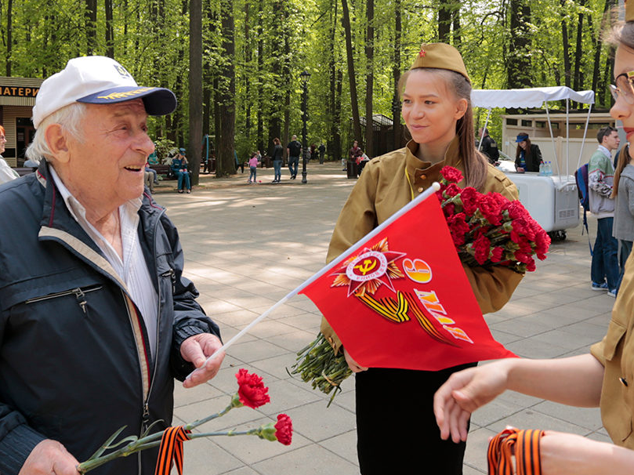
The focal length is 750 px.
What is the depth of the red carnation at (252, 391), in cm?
195.8
